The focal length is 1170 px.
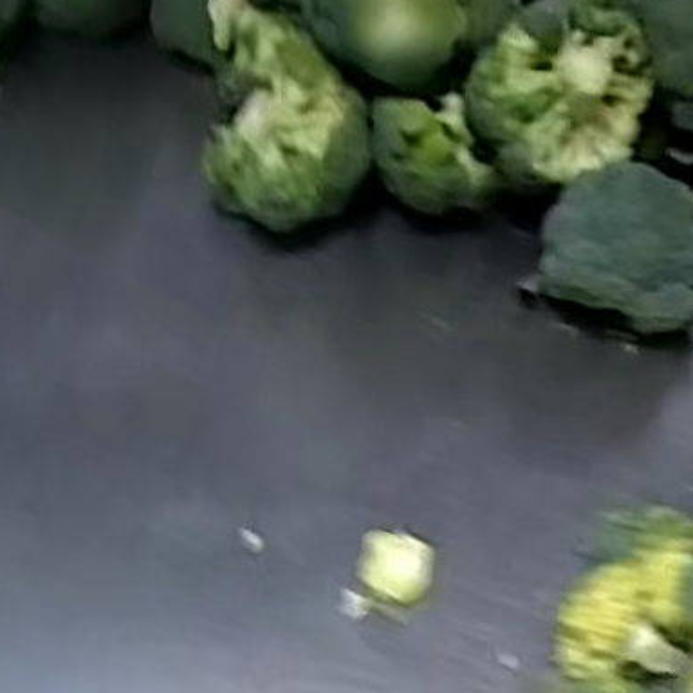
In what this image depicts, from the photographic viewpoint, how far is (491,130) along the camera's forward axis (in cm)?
80.1

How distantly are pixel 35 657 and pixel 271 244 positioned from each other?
356 mm

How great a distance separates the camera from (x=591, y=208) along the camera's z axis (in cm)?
76.4

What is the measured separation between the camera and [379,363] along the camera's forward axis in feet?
2.546

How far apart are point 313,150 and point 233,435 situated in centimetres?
22.0

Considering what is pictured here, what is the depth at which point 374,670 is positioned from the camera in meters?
0.639

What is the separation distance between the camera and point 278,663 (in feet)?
2.103

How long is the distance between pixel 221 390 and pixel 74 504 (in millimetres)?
115

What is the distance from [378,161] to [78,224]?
297 mm

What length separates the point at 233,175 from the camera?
83.9cm

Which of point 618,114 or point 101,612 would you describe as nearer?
point 101,612

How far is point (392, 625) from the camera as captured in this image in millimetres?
655

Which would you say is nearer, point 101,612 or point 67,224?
point 101,612

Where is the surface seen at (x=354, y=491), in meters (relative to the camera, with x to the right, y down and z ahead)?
(0.005, 0.088, 0.716)

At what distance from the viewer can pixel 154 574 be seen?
67.5 centimetres

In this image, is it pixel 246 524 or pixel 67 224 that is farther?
pixel 67 224

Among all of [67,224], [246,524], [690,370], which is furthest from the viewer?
[67,224]

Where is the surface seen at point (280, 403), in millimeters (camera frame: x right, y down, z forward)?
(-42, 36, 738)

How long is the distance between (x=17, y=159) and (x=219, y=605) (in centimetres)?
47.2

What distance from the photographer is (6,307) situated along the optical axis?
785 millimetres

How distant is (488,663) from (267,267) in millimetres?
321

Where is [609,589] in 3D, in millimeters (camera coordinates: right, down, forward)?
(134, 124, 615)

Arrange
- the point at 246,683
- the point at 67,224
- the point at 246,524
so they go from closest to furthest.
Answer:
the point at 246,683, the point at 246,524, the point at 67,224
